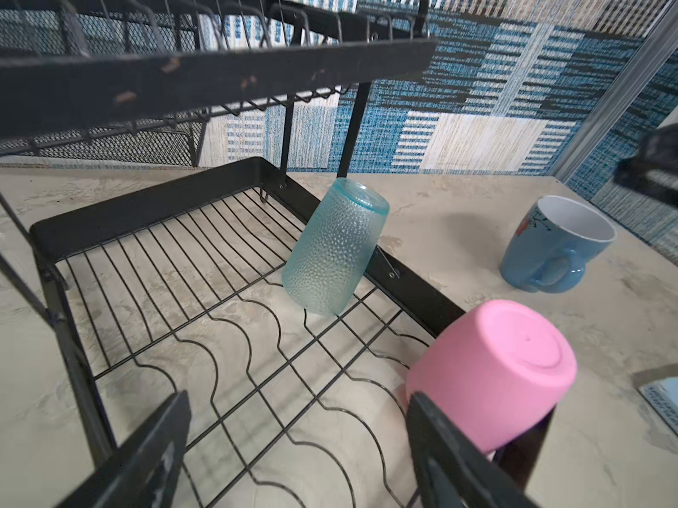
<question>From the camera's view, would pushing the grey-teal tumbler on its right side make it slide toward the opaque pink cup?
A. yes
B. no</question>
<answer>B. no</answer>
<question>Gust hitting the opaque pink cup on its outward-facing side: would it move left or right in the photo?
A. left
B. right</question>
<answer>A. left</answer>
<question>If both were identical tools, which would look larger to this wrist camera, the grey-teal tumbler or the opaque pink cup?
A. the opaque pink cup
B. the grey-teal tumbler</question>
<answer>A. the opaque pink cup</answer>
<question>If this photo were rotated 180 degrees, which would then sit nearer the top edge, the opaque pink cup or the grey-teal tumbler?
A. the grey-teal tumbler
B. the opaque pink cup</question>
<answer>B. the opaque pink cup</answer>
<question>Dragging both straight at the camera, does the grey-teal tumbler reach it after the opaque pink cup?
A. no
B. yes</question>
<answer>B. yes</answer>
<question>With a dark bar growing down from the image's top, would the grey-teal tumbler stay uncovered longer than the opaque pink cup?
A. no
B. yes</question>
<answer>A. no</answer>
